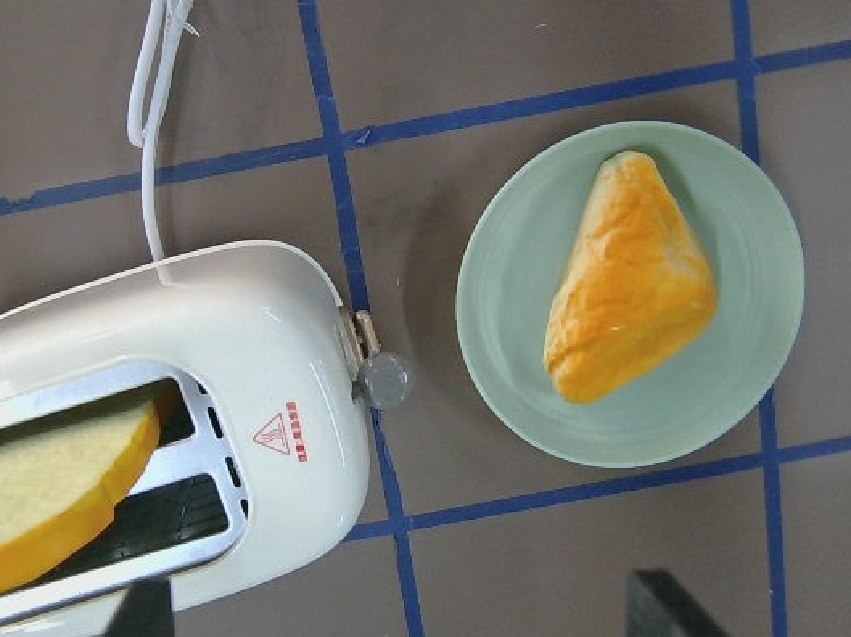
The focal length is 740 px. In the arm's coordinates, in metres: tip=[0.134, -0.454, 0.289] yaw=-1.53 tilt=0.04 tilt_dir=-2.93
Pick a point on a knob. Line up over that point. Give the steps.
Knob: pixel (385, 380)
Where the gripper would land: (366, 409)
Error right in the picture ≈ 0.007 m
Error up in the picture ≈ 0.012 m
Picture right, in the arm's axes = (cos(yaw), sin(yaw)) = (cos(-1.53), sin(-1.53)) = (0.041, -0.999)
Picture up, in the arm's axes = (-sin(yaw), cos(yaw)) = (0.999, 0.041)
Move = error right × picture right + error up × picture up = 0.007 × (0.041, -0.999) + 0.012 × (0.999, 0.041) = (0.012, -0.007) m
New position = tip + move = (0.134, -0.454) + (0.012, -0.007) = (0.146, -0.461) m
Distance to move = √(0.012² + (-0.007)²) = 0.014 m
Already lined up (within 0.02 m)? 0.014 < 0.02, so yes
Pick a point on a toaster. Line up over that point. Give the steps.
Toaster: pixel (258, 353)
Where the gripper would land: (366, 409)
Error right in the picture ≈ -0.043 m
Error up in the picture ≈ 0.030 m
Picture right, in the arm's axes = (cos(yaw), sin(yaw)) = (cos(-1.53), sin(-1.53)) = (0.041, -0.999)
Picture up, in the arm's axes = (-sin(yaw), cos(yaw)) = (0.999, 0.041)
Move = error right × picture right + error up × picture up = -0.043 × (0.041, -0.999) + 0.030 × (0.999, 0.041) = (0.028, 0.044) m
New position = tip + move = (0.134, -0.454) + (0.028, 0.044) = (0.162, -0.410) m
Distance to move = √(0.028² + 0.044²) = 0.052 m
Already lined up (within 0.02 m)? 0.052 ≥ 0.02, so no
